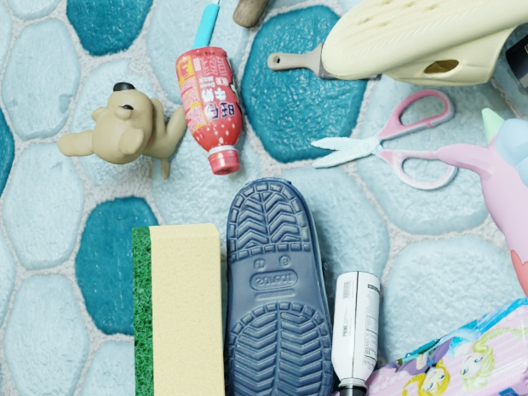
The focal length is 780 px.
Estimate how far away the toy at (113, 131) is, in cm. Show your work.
Endpoints: (57, 141), (170, 167)
True span ~ 13.0 cm
Apparent span = sqrt((170 - 57)**2 + (167 - 141)**2) = 116 px
Distance = focal length * true span / apparent span = 780 * 13.0 / 116 = 87.4 cm
